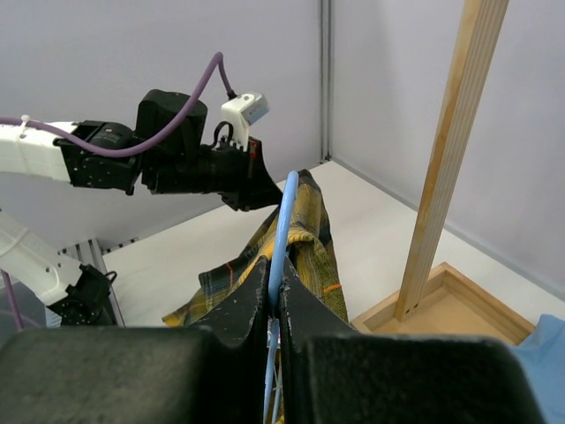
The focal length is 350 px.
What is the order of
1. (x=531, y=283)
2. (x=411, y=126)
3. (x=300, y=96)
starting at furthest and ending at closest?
(x=300, y=96) → (x=411, y=126) → (x=531, y=283)

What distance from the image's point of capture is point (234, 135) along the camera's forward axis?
438mm

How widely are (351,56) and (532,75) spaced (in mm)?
441

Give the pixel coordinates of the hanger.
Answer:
(284, 222)

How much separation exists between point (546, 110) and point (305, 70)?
58.1 centimetres

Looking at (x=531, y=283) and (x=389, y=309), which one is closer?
(x=389, y=309)

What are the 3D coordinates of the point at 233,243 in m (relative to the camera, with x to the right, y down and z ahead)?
(-0.116, 0.067, 0.821)

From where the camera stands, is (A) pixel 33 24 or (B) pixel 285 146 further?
(B) pixel 285 146

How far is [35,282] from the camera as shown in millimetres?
509

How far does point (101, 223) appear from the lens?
85.9 cm

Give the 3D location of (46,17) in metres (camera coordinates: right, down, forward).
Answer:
(-0.418, -0.350, 0.606)

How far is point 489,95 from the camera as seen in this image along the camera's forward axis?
0.639 metres

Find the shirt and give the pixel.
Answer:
(309, 230)

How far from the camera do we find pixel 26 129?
38.6 centimetres

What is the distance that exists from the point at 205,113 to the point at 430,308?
1.726 ft

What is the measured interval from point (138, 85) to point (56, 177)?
436mm

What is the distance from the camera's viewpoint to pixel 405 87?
31.15 inches

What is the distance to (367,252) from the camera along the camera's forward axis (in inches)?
30.31

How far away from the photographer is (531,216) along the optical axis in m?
0.660
